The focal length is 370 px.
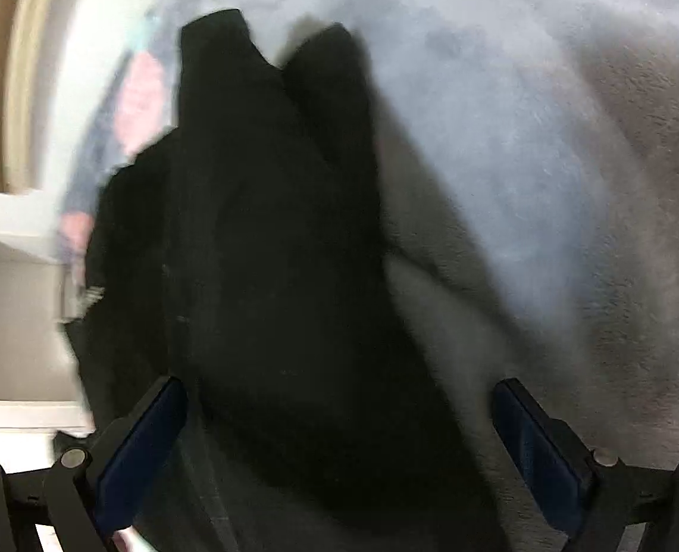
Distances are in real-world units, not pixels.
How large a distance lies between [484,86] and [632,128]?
5.1 cm

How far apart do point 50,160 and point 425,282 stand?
38.42 inches

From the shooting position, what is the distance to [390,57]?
0.130 metres

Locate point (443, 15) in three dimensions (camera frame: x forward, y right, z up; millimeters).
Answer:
(110, 40, 99)

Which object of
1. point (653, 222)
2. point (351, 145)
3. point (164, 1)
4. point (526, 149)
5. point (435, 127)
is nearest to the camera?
point (653, 222)

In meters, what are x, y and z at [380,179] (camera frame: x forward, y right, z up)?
(0.133, 0.015, 0.036)

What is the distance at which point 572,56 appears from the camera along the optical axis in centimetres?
7.6

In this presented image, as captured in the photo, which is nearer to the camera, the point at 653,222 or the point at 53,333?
the point at 653,222

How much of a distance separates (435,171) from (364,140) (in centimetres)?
3.5

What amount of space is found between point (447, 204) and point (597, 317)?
5.8cm

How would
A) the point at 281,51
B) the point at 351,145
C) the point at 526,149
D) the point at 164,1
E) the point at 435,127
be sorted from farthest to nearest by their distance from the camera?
the point at 164,1 → the point at 281,51 → the point at 351,145 → the point at 435,127 → the point at 526,149

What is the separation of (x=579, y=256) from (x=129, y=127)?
25.08 inches

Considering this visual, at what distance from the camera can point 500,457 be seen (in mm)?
101

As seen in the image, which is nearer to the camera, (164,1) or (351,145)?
(351,145)

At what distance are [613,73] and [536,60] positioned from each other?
26 mm

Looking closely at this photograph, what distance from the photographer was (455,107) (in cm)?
10.9

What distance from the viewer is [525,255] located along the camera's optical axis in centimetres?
9.4

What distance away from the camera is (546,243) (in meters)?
0.089

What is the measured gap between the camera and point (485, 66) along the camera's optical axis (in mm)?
100

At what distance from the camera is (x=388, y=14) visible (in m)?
0.129

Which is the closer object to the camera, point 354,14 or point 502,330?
point 502,330

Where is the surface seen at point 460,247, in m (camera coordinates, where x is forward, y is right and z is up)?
(0.109, 0.037, 0.009)

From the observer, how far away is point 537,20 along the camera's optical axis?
8.3 centimetres
